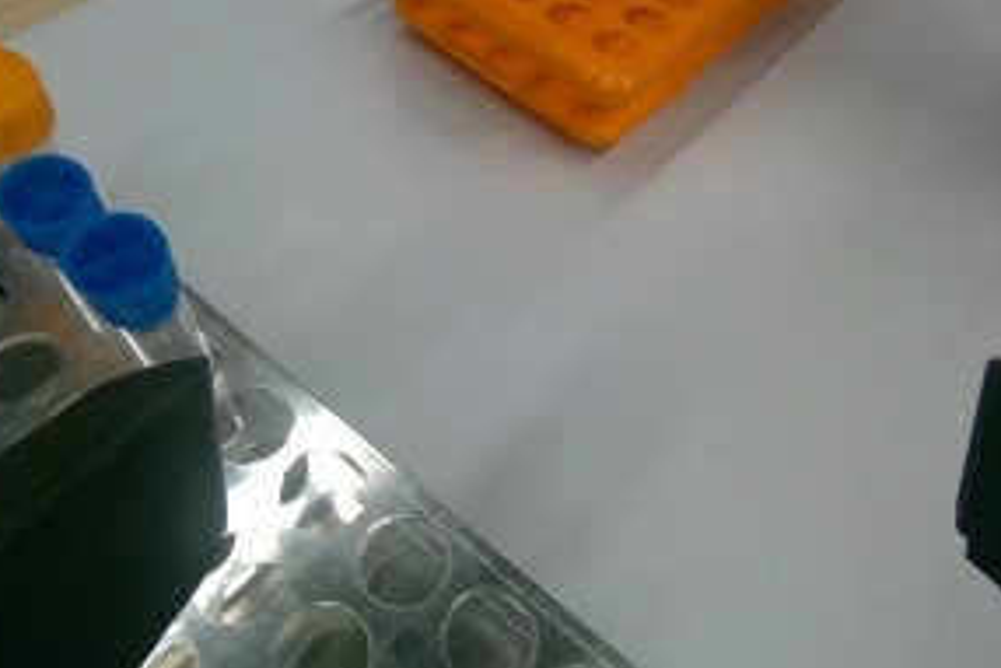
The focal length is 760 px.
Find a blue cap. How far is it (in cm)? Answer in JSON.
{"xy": [50, 201], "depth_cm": 13.5}
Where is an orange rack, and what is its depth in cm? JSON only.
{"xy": [586, 5], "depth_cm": 29.9}
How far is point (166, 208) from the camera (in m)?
0.283
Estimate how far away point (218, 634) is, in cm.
14.5
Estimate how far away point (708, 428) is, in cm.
26.4
